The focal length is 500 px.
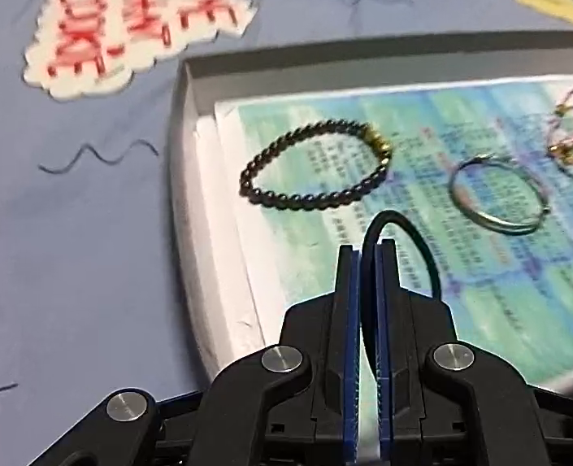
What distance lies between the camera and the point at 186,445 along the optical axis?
7.3cm

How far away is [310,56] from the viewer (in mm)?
241

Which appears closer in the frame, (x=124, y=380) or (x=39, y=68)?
(x=124, y=380)

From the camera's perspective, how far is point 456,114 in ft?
0.835

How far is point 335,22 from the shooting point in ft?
1.022

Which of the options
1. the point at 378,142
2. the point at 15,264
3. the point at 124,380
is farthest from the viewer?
the point at 378,142

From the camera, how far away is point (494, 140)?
244 millimetres

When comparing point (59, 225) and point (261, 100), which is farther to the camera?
point (261, 100)

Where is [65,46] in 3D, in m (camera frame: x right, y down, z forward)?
(-0.139, -0.105, 0.271)

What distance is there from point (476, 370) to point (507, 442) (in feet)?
0.053

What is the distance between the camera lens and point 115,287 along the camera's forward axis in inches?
7.19

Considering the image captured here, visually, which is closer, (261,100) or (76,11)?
(261,100)

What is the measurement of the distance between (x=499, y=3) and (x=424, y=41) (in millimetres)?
169

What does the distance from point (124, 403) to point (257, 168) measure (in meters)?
0.161

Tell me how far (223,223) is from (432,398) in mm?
143

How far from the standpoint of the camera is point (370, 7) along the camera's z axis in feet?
1.085

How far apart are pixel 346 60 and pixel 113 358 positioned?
0.181 metres

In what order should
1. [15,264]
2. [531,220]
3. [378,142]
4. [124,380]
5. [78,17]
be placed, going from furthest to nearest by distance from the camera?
[78,17], [378,142], [531,220], [15,264], [124,380]

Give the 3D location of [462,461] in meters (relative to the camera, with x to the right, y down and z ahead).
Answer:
(0.025, 0.036, 0.068)

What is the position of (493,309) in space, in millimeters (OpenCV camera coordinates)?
(79, 32, 183)

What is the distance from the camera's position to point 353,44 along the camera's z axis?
0.791 feet

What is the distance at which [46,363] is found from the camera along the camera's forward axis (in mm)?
161

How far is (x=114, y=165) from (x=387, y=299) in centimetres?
16.1
